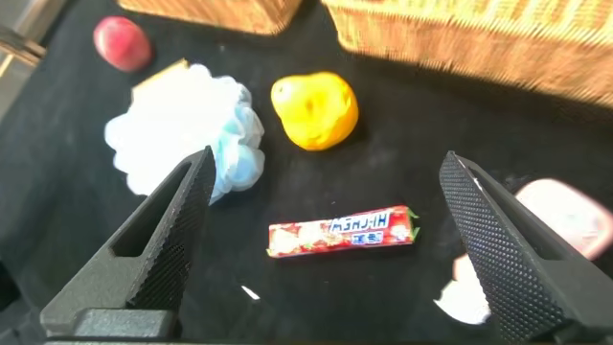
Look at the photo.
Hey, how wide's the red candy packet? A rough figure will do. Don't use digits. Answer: Twenty-five millimetres
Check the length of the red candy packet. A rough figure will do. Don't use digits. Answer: One hundred twenty-six millimetres
